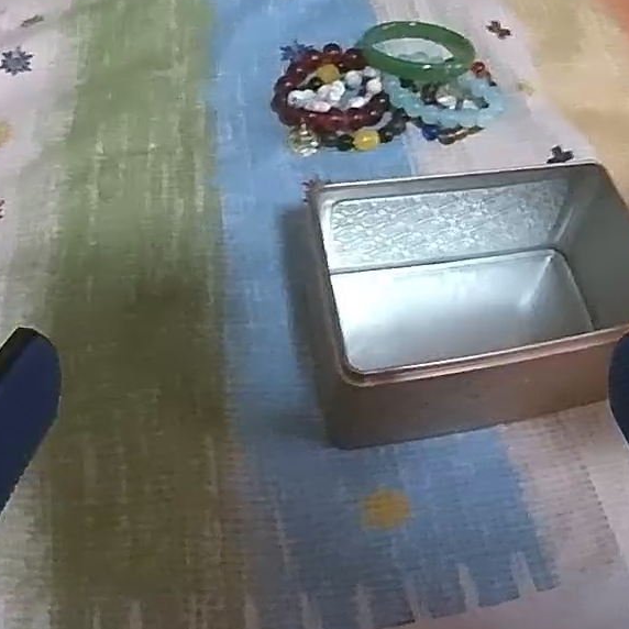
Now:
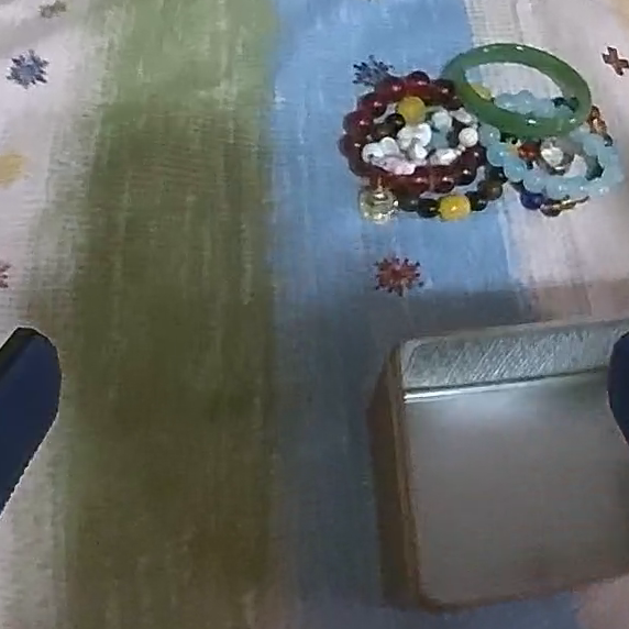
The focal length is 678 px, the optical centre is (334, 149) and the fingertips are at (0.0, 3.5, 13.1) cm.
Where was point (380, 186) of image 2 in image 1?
[304, 128]
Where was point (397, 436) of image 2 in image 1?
[327, 307]
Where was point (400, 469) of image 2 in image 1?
[332, 333]
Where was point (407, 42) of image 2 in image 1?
[322, 28]
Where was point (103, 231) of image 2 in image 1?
[81, 170]
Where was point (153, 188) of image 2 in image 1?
[120, 139]
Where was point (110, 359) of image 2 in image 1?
[87, 258]
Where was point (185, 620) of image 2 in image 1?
[153, 464]
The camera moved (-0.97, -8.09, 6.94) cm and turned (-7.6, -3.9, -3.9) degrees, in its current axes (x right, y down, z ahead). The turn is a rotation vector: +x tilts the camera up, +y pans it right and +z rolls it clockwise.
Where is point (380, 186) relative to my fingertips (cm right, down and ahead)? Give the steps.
In image 1: (304, 128)
Lens distortion: small
Without the rotation = (304, 128) rotated by (7.6, 3.9, 3.9) degrees = (355, 37)
Shift in y = 37 - 186 = -149 px
Pixels from centre = 37 - 149 = -112 px
Depth = (focal length * move down - pixels from centre * move ahead) / shift = (678 * (-8.09) - (-112) * 6.94) / (-149) = (-5485.02 - (-777.28)) / (-149) = -4707.74 / (-149) = 31.6 cm
Right of the camera = (x - centre x) * depth / focal length = (380 - 334) * 31.6 / 678 = 2.1 cm
Down from the camera = (y - centre y) * depth / focal length = (186 - 149) * 31.6 / 678 = 1.7 cm
Offset = (right, down, depth) - fingertips = (2.1, 1.7, 31.6) - (0.0, 3.5, 13.1) = (2.1, -1.8, 18.5) cm
Between the fingers? no
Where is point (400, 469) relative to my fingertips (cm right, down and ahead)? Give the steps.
In image 1: (332, 333)
Lens distortion: too large to triangulate
Estimated depth: about 19.5 cm
Right of the camera: about 2.1 cm
Down from the camera: about 10.0 cm
Offset = (right, down, depth) - fingertips = (2.1, 10.0, 19.5) - (0.0, 3.5, 13.1) = (2.1, 6.5, 6.4) cm
Between the fingers? no
